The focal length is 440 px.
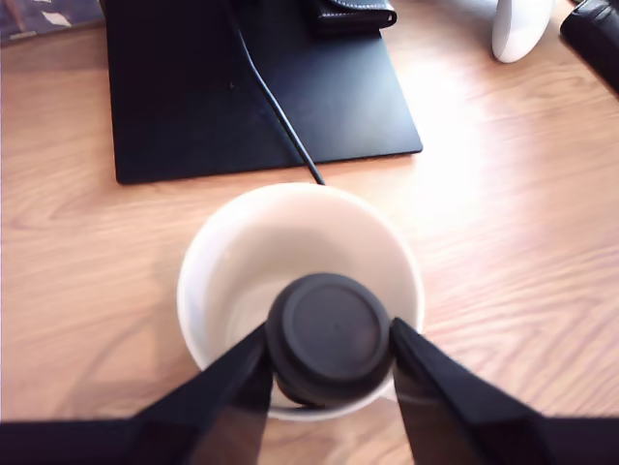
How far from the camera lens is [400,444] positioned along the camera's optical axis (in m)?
0.205

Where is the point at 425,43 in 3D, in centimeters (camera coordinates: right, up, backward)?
(8.6, 14.5, -33.9)

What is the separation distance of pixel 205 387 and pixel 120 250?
6.30 inches

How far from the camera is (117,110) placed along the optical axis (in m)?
0.264

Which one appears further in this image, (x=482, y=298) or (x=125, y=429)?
(x=482, y=298)

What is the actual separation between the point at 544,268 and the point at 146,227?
22.9cm

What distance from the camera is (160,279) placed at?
225 millimetres

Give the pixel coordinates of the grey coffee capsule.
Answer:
[329,333]

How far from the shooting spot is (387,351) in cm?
11.1

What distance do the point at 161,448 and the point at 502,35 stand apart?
34.7cm

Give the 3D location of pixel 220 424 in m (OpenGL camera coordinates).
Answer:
(-0.018, -0.037, -0.085)

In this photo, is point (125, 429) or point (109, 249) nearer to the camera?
point (125, 429)

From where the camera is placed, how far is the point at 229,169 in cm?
25.6

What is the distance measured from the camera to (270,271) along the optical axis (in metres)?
0.210

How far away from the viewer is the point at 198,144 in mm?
260

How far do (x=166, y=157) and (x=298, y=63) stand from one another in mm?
115

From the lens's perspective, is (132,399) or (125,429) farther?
(132,399)

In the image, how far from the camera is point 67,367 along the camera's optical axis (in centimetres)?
20.0
